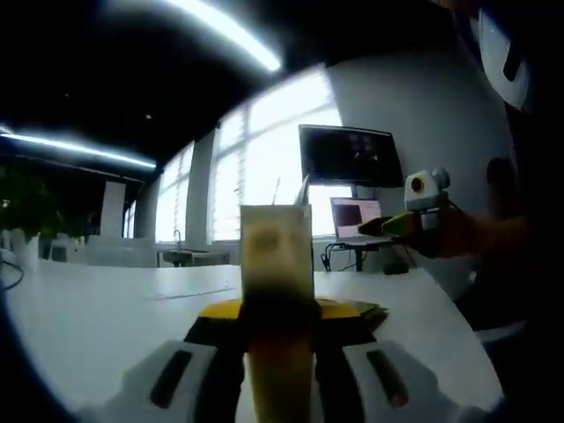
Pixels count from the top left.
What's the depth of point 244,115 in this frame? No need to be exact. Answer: 252 cm
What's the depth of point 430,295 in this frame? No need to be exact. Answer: 27 cm
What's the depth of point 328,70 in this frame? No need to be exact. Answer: 158 cm
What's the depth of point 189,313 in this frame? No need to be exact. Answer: 30 cm
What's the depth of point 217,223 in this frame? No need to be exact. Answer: 253 cm
